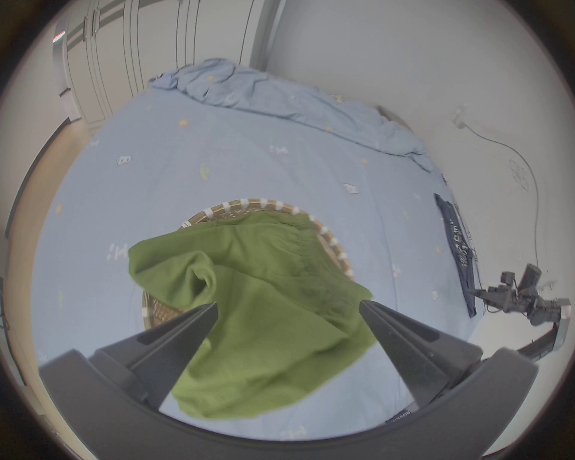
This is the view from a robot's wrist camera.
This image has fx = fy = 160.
What's the camera's distance to pixel column 355, row 117 (inches)? Answer: 21.5 inches.
Distance of pixel column 362, row 262 from the lens (inches)? Answer: About 12.6 inches from the camera.
Can you tell how much farther the camera is from pixel column 274, row 143 than from pixel column 368, row 248 (inches)? Answer: It's 2.2 inches farther away.
What's the distance between pixel column 165, row 305 and pixel column 355, row 117 (inches)? Answer: The distance is about 32.5 inches.
Distance of pixel column 165, row 305 from the lens (inches)? Answer: Pixel column 165, row 305 sits about 5.2 inches away.
